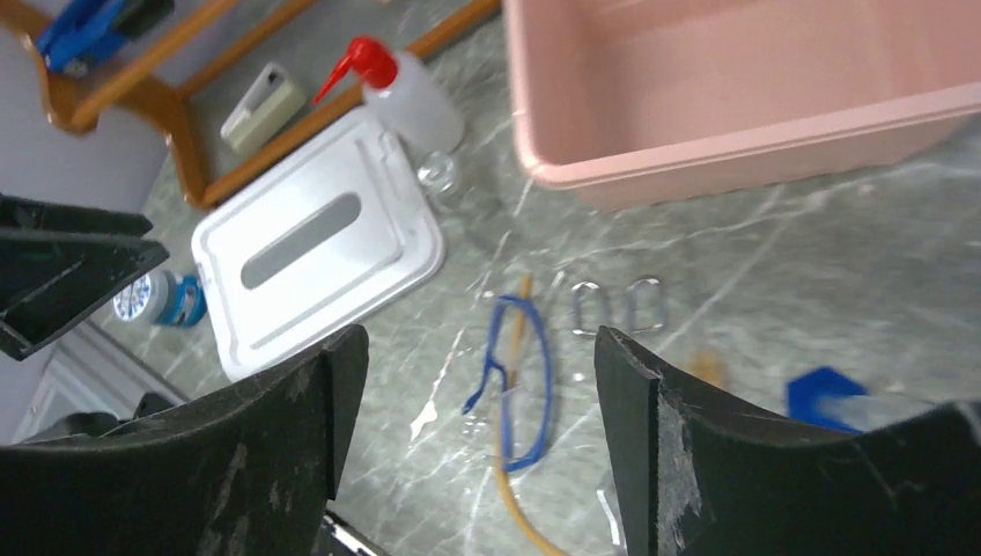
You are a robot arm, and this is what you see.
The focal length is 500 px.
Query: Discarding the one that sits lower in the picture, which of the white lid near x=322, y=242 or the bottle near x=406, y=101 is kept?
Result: the bottle
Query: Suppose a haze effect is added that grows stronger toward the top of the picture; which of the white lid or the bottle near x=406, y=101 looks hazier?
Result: the bottle
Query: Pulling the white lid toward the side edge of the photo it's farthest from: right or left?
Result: right
